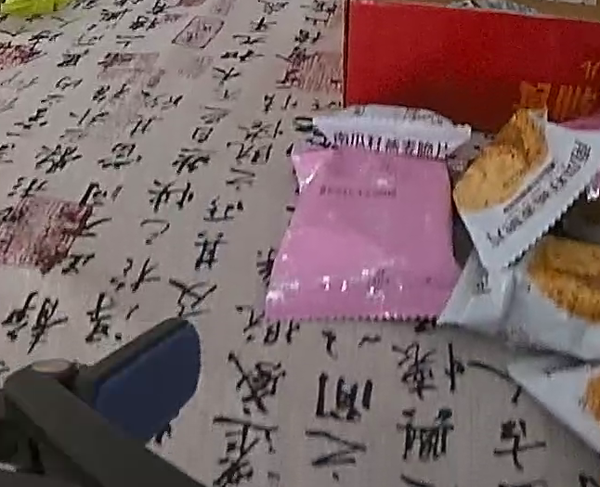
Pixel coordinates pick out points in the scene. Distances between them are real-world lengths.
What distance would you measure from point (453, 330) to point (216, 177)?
13.4cm

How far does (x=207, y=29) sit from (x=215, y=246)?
21.8cm

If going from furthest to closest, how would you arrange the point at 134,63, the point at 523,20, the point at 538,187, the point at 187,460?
1. the point at 134,63
2. the point at 523,20
3. the point at 538,187
4. the point at 187,460

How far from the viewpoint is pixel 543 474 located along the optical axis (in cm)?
19.8

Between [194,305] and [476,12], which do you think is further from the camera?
[476,12]

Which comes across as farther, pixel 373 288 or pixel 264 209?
pixel 264 209

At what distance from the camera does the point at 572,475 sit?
0.197 meters

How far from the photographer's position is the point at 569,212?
0.270 metres

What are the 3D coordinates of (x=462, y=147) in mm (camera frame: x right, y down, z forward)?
(66, -39, 278)

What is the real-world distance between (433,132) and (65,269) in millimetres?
160

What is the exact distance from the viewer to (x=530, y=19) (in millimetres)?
298

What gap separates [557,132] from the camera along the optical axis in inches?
9.34

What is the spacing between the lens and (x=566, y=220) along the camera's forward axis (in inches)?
10.65

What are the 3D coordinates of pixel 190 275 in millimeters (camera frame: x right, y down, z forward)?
(-43, 13, 271)

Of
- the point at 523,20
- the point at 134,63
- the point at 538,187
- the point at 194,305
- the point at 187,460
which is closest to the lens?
the point at 187,460

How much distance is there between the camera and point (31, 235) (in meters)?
0.286

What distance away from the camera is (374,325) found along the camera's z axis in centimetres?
24.9

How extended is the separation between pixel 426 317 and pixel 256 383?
0.067 meters

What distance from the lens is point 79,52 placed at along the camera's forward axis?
42.1 centimetres

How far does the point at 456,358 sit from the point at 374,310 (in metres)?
0.034

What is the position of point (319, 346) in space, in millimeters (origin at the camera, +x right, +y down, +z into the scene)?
(6, 36, 242)

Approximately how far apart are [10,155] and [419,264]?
216 millimetres

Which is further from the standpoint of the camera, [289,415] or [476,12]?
[476,12]
